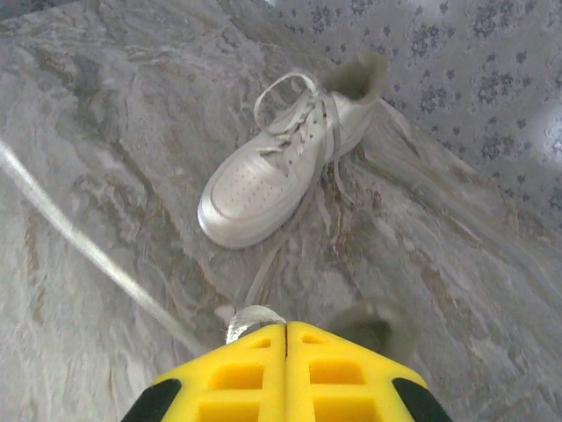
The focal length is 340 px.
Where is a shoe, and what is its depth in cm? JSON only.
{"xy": [252, 193], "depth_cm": 34.4}
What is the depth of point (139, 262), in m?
0.35
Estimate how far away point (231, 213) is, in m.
0.34
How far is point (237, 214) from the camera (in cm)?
33.9
